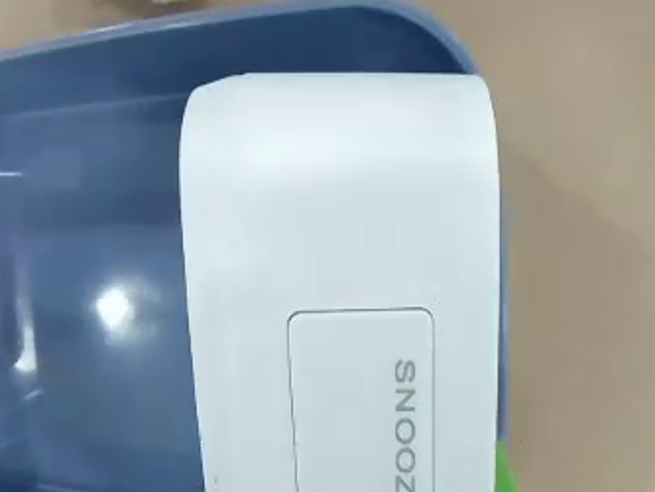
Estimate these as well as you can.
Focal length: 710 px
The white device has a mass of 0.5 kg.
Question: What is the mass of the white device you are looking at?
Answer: 0.5 kg

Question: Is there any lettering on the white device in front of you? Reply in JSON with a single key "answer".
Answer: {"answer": "yes"}

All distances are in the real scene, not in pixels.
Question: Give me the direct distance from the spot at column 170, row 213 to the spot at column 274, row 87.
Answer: Approximately 204 millimetres.

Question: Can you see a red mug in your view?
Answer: No, there isn't one.

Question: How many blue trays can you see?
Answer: You can see one blue tray.

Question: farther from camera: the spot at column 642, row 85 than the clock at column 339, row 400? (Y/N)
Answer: Y.

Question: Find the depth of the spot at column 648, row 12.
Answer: Approximately 247 millimetres.

